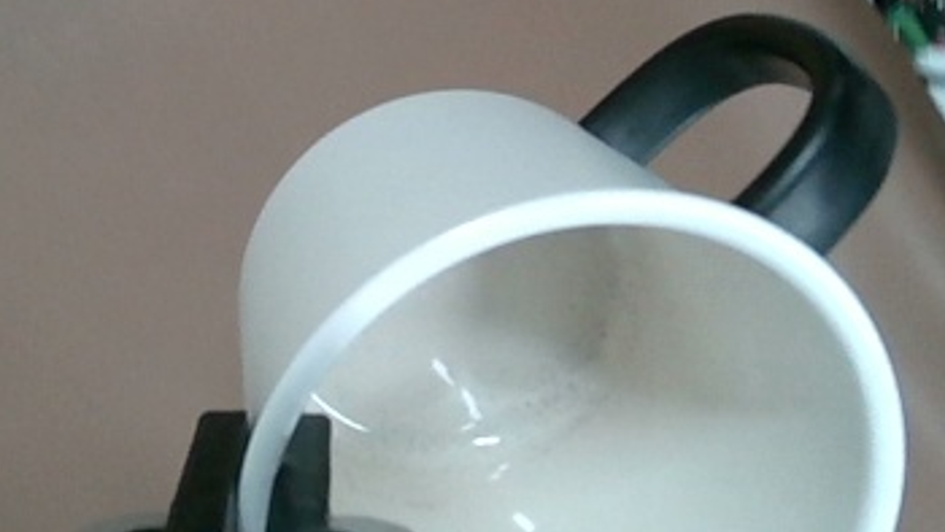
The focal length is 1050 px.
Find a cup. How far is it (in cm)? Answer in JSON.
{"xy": [603, 374], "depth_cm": 22.1}
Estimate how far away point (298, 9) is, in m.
0.519
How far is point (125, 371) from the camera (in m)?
0.493
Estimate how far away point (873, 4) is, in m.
0.588
